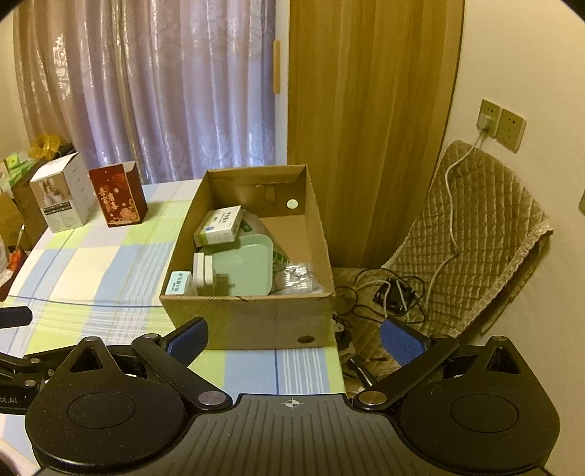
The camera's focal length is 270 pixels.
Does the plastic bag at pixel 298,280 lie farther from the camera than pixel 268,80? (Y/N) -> N.
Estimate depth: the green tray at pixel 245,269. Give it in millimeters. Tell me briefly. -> The depth is 426mm.
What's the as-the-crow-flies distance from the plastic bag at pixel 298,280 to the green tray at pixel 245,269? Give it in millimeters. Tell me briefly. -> It comes to 87mm.
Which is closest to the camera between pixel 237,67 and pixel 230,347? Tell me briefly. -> The nearer one is pixel 230,347.
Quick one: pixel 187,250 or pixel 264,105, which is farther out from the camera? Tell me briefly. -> Pixel 264,105 is more distant.
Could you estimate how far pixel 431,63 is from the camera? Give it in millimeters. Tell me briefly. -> It's roughly 552mm from the lens.
